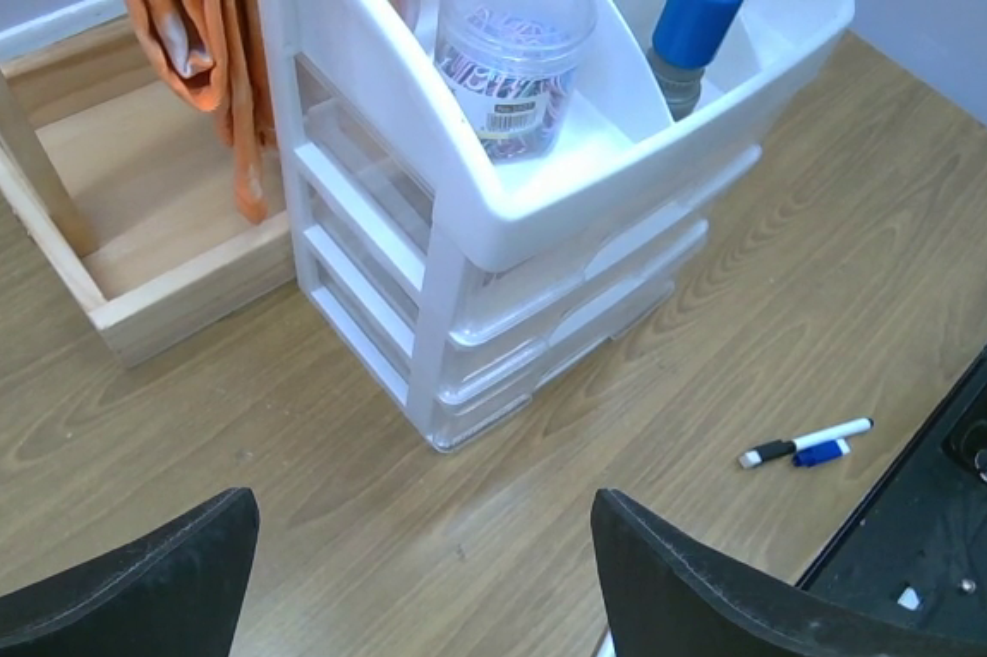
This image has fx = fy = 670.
**Suppose you skip the white pen at (773, 450) except when it is nearer the camera than the blue cap at (677, 38). Do you skip the white pen at (773, 450)?**
yes

**Suppose a check flags an error unless the blue cap at (677, 38) sits left of the gripper from the camera's view. Would the check pass?**
no

**Moving straight from the camera at a steady speed, which of the white pen at (773, 450) or the blue cap at (677, 38) would be reached later?**
the white pen

